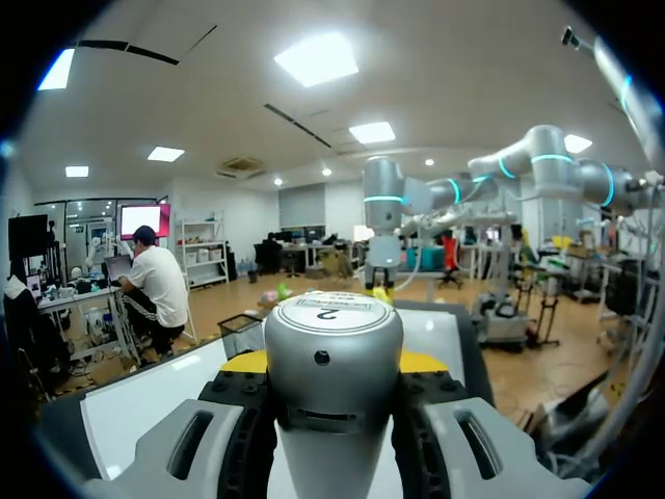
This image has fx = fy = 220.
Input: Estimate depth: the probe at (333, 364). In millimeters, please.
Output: That's 63 mm.
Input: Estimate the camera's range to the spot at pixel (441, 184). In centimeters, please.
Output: It's about 63.9 cm away.
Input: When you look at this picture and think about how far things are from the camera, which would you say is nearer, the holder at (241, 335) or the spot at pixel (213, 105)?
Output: Looks like the holder at (241, 335).
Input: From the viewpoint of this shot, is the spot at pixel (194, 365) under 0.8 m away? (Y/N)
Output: Y
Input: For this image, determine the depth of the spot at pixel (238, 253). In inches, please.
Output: Looks like 207.4 in.
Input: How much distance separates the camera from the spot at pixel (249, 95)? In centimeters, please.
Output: Looks like 179.4 cm.
